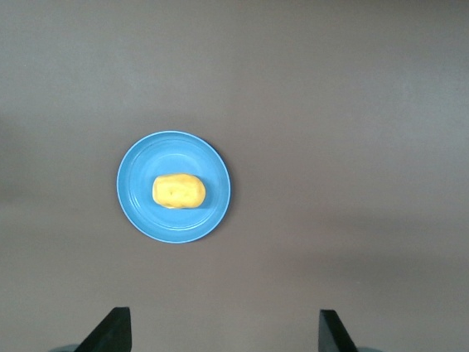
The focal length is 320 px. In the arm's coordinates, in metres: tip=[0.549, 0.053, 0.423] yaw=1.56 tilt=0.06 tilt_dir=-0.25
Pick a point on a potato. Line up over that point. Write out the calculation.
Potato: pixel (176, 190)
Where the gripper would land: (244, 191)
Error right in the image ≈ -0.110 m
Error up in the image ≈ 0.011 m
Image right, in the arm's axes = (cos(yaw), sin(yaw)) = (cos(1.56), sin(1.56)) = (0.011, 1.000)
Image up, in the arm's axes = (-sin(yaw), cos(yaw)) = (-1.000, 0.011)
Move = error right * image right + error up * image up = -0.110 * (0.011, 1.000) + 0.011 * (-1.000, 0.011) = (-0.012, -0.110) m
New position = tip + move = (0.549, 0.053) + (-0.012, -0.110) = (0.537, -0.057) m
Length of the move = sqrt((-0.012)^2 + (-0.110)^2) = 0.111 m
Already lined up (within 0.02 m)? 0.111 >= 0.02, so no
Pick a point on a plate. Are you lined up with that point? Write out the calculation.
Plate: pixel (165, 152)
Where the gripper would land: (244, 191)
Error right in the image ≈ -0.137 m
Error up in the image ≈ 0.072 m
Image right, in the arm's axes = (cos(yaw), sin(yaw)) = (cos(1.56), sin(1.56)) = (0.011, 1.000)
Image up, in the arm's axes = (-sin(yaw), cos(yaw)) = (-1.000, 0.011)
Move = error right * image right + error up * image up = -0.137 * (0.011, 1.000) + 0.072 * (-1.000, 0.011) = (-0.074, -0.136) m
New position = tip + move = (0.549, 0.053) + (-0.074, -0.136) = (0.475, -0.083) m
Length of the move = sqrt((-0.074)^2 + (-0.136)^2) = 0.155 m
Lined up (within 0.02 m)? 0.155 >= 0.02, so no
